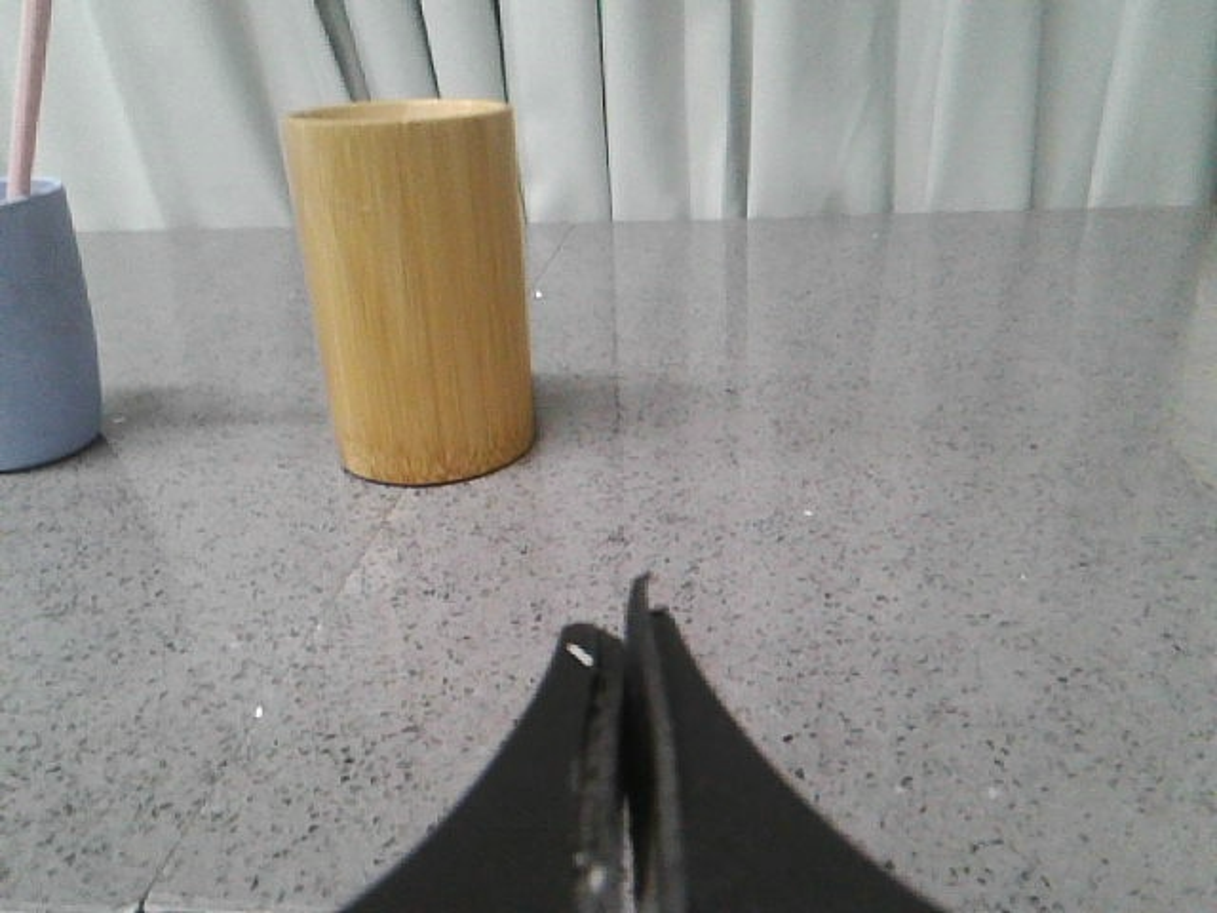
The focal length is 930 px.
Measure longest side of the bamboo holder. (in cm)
15.1 centimeters
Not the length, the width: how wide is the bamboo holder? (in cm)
7.5 centimeters
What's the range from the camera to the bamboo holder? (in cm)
31.0 centimeters
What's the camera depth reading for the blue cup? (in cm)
37.2 centimeters
